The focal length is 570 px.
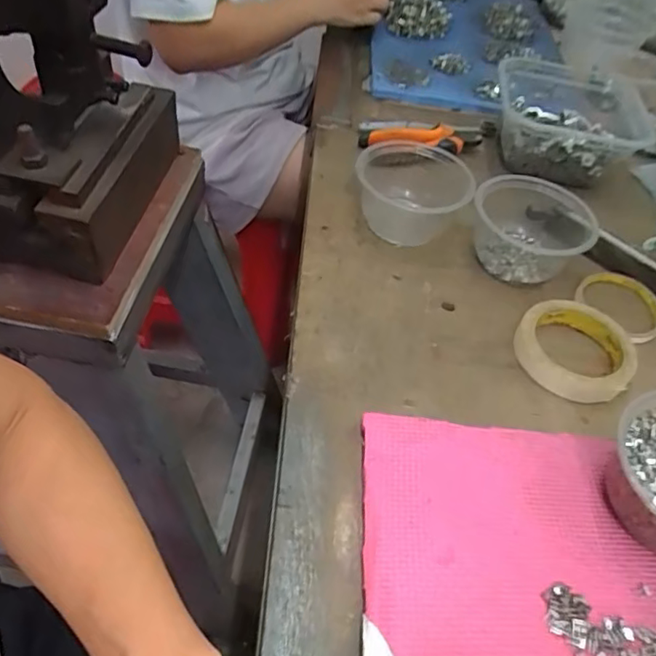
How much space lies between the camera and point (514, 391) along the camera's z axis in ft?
1.571

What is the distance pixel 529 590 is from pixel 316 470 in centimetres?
15.6

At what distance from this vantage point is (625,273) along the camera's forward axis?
1.907 feet

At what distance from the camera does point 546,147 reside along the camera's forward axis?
0.652 m

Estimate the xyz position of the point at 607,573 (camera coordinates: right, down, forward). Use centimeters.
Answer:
(18.2, 16.0, 37.4)

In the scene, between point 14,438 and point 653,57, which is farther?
point 653,57

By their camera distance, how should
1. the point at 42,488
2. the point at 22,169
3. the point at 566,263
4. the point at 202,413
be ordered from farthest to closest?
1. the point at 202,413
2. the point at 566,263
3. the point at 22,169
4. the point at 42,488

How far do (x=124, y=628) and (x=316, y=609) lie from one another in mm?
114

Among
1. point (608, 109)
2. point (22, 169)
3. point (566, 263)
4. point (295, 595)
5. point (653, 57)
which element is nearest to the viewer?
point (295, 595)

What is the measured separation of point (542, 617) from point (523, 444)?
0.122 metres

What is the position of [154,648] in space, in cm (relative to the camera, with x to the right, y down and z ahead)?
(-8.7, 16.0, 28.8)

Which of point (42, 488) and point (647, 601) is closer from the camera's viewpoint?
point (42, 488)

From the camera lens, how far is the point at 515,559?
373 millimetres

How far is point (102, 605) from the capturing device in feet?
0.957

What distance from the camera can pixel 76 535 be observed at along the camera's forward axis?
0.313 m

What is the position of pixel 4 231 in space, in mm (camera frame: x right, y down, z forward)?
(-299, -89, 531)

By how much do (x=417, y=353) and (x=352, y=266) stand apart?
113 mm

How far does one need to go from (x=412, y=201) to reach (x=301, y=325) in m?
0.214

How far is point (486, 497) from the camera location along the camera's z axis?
0.396 m

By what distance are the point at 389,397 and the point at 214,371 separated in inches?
25.15

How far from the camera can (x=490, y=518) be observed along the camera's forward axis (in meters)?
0.388

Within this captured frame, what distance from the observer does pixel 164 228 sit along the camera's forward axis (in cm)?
62.3

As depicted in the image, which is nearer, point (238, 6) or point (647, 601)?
point (647, 601)
